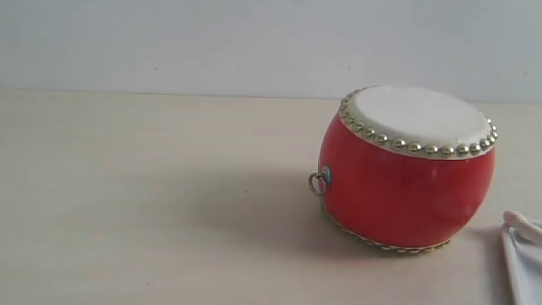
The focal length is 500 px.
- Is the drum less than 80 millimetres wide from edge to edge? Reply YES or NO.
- NO.
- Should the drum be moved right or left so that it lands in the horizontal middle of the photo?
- Left.
